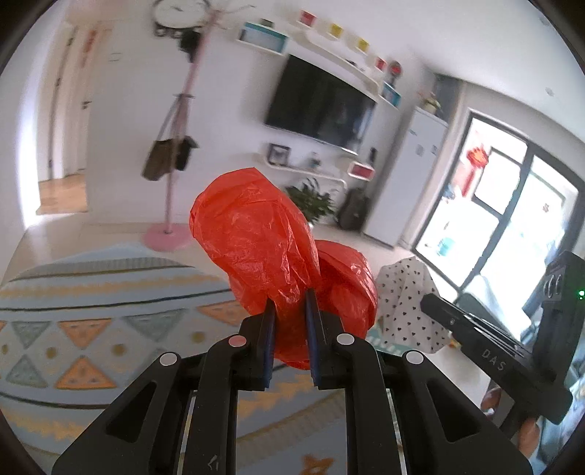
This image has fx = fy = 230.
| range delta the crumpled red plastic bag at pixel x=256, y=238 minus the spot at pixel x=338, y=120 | -1668 mm |
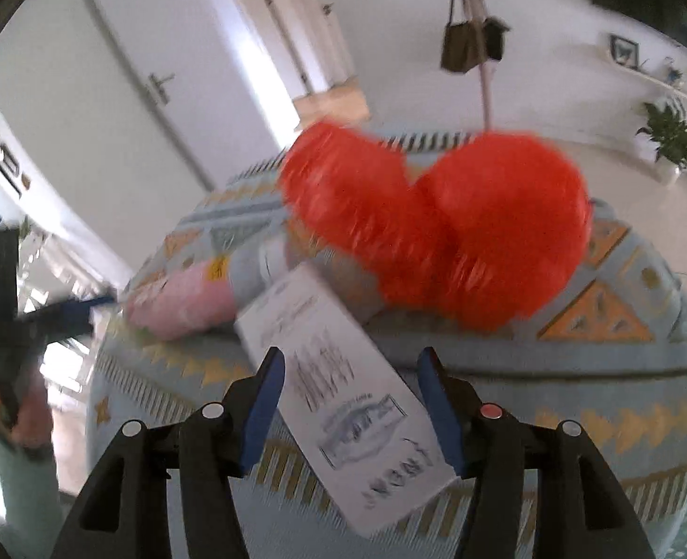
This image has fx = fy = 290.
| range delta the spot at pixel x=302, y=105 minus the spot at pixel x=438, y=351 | 2395 mm |
